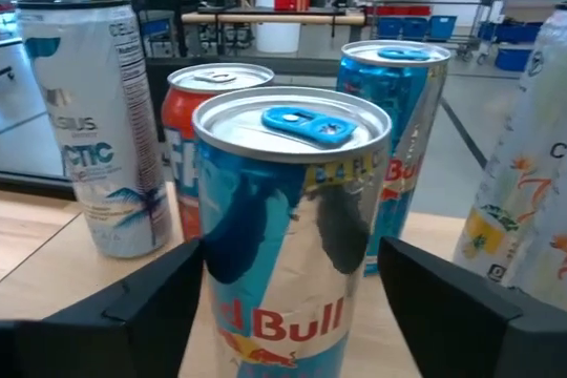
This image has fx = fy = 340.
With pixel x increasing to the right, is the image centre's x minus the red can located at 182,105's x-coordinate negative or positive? positive
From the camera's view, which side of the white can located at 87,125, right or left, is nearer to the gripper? right
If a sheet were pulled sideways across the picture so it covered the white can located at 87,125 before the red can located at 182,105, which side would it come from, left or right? left
